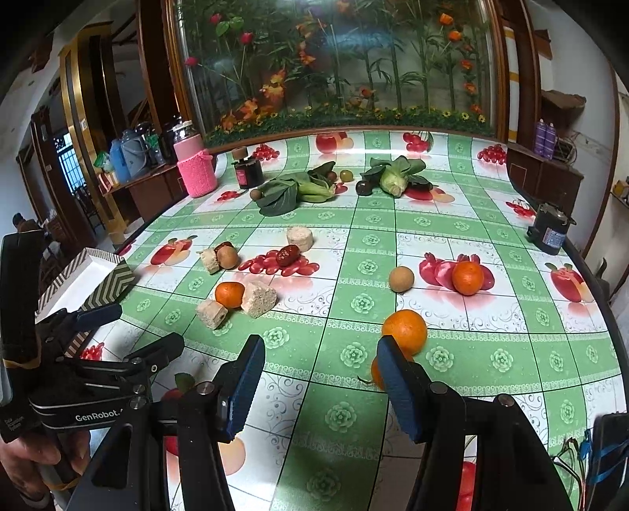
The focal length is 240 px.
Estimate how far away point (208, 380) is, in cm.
17.2
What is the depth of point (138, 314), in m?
0.241
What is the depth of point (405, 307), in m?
0.206
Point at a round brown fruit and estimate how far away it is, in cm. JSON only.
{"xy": [401, 279], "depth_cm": 20.8}
